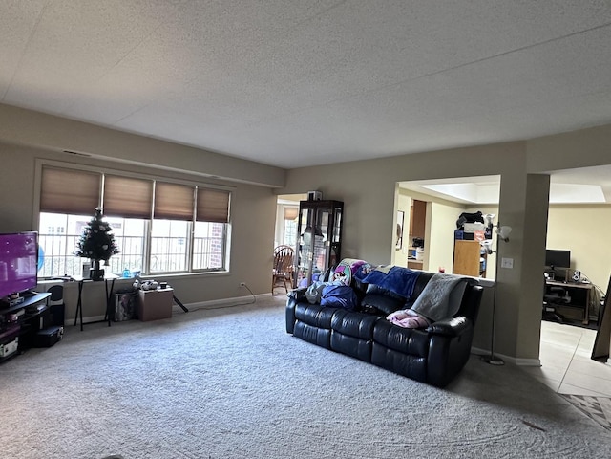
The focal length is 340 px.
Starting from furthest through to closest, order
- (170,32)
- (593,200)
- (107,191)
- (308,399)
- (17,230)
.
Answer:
1. (593,200)
2. (107,191)
3. (17,230)
4. (308,399)
5. (170,32)

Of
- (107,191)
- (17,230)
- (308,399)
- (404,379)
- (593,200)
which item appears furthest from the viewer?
(593,200)

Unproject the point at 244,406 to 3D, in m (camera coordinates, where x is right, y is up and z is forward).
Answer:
(-0.47, -1.36, 2.63)

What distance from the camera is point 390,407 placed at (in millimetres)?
2742

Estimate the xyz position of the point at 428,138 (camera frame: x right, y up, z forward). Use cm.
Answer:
(144, 107, 402)

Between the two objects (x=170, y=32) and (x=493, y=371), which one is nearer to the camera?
(x=170, y=32)

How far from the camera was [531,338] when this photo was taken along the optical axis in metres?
3.88

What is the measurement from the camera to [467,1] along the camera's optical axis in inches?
64.7

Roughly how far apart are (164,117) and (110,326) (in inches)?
109

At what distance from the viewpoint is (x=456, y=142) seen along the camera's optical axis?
4.12 m

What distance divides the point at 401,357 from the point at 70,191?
451 cm

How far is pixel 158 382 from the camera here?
2.96 m

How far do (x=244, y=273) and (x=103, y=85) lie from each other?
163 inches

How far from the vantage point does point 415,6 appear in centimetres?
170

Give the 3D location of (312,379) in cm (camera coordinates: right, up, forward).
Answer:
(7, -139, 318)

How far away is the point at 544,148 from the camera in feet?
12.1

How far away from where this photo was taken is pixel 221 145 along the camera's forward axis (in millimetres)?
5004

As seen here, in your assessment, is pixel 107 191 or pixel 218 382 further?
pixel 107 191

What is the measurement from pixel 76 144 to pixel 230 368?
10.5 feet

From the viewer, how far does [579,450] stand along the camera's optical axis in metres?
2.29

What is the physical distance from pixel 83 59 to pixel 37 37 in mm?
305

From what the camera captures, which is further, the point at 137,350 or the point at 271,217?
the point at 271,217

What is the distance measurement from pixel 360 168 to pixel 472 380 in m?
3.31
